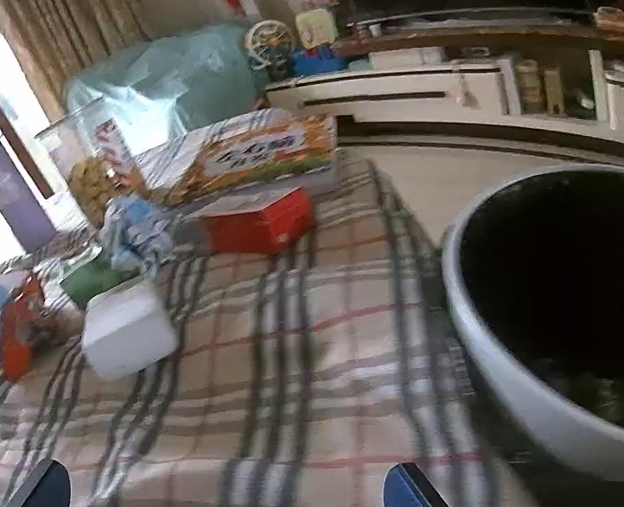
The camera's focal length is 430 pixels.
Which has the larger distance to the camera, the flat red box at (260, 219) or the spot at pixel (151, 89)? the spot at pixel (151, 89)
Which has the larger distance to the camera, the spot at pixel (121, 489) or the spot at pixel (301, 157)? the spot at pixel (301, 157)
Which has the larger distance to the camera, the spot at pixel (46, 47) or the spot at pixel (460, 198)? the spot at pixel (46, 47)
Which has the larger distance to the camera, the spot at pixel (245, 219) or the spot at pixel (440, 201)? the spot at pixel (440, 201)
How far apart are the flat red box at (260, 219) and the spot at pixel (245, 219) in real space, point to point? roughly 1.2 cm
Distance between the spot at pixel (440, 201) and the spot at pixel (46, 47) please roughly 221.9 cm
